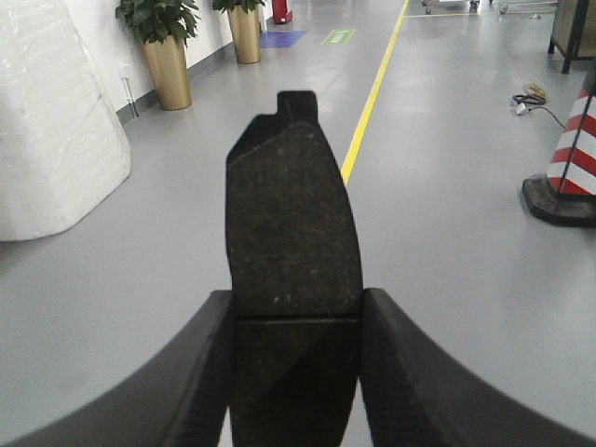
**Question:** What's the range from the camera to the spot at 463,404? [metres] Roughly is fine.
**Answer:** About 0.07 metres

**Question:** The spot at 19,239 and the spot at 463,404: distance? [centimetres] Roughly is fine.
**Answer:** About 242 centimetres

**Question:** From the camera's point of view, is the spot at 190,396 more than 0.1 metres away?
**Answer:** Nope

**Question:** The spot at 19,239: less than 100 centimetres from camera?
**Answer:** Nope

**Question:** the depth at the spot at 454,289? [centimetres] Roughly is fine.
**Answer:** About 161 centimetres

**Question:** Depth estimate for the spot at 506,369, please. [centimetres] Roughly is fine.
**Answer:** About 132 centimetres

